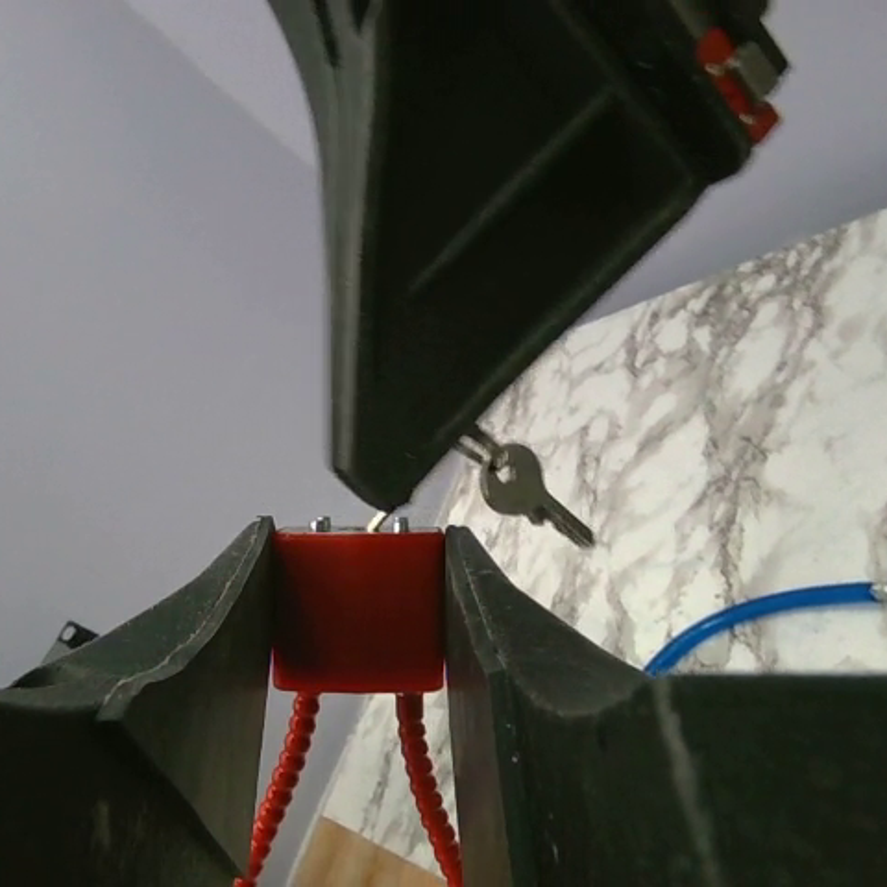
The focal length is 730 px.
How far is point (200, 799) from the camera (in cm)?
8.0
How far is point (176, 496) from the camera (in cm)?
71.4
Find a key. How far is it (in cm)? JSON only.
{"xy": [510, 481], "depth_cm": 14.6}
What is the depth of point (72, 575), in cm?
64.5
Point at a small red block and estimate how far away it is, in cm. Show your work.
Location: (359, 599)
Opposite edges: (359, 533), (359, 692)
Apparent size = 692 - 533 = 159 px
Physical size ≈ 3.0 cm
Distance = focal length × physical size / apparent size = 730 × 3.0 / 159 = 13.8 cm
